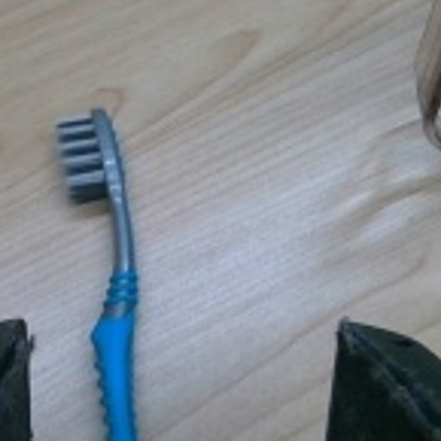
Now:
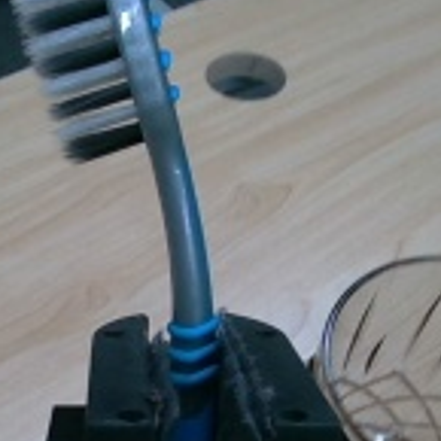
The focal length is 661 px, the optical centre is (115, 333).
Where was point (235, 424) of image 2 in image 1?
on the gripper
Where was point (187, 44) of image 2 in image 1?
out of view
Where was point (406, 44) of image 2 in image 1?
out of view
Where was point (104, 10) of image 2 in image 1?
moved
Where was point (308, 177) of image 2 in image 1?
out of view
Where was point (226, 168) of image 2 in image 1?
out of view
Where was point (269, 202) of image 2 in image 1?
out of view
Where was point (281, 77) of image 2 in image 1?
out of view
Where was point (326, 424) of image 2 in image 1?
on the gripper
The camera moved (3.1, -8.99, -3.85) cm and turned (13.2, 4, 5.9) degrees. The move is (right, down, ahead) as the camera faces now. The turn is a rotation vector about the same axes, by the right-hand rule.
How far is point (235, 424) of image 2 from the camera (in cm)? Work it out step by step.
Match in image 1: it moves with the camera, so can't triangulate
Depth by eye ~ 8.8 cm
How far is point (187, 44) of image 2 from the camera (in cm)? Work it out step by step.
Match in image 1: out of view, so can't triangulate
Depth by eye ~ 42.6 cm
